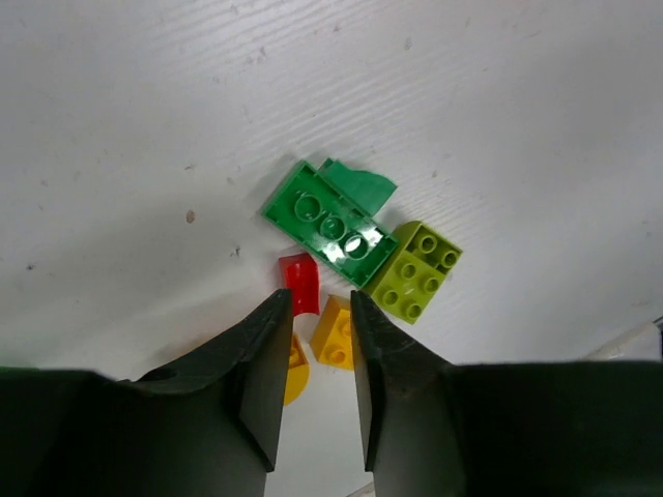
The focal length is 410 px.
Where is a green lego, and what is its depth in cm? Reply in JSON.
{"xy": [408, 280], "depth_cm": 20.0}
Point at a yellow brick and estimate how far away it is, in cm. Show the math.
Position in the image: (333, 335)
Opposite edges: (329, 296), (331, 364)
Apparent span = sqrt((331 - 329)^2 + (364 - 296)^2) = 68 px
Real span ≈ 3.5 cm
Distance = focal length * real span / apparent span = 410 * 3.5 / 68 = 21.1 cm
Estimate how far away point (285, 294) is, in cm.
14.9
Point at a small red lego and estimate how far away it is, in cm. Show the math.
Position in the image: (297, 268)
Opposite edges: (295, 255), (309, 312)
Apparent span = sqrt((309 - 295)^2 + (312 - 255)^2) = 59 px
Real span ≈ 2.9 cm
Distance = focal length * real span / apparent span = 410 * 2.9 / 59 = 20.2 cm
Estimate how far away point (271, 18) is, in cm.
17.0
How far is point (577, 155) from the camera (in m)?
0.232
